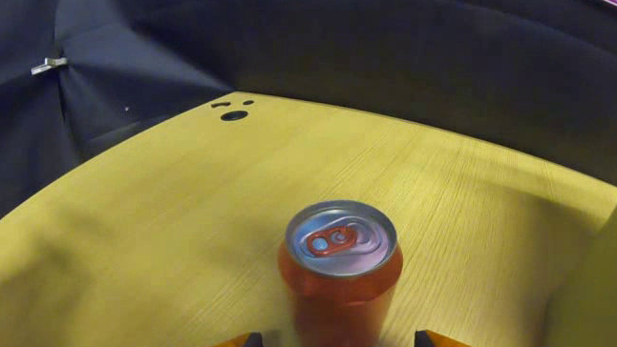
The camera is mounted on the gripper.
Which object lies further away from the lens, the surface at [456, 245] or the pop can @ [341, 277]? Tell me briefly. It would be the surface at [456, 245].
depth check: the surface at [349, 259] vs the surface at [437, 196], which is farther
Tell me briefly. Farther: the surface at [437, 196]
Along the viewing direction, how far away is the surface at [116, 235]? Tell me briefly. Approximately 30.2 cm.
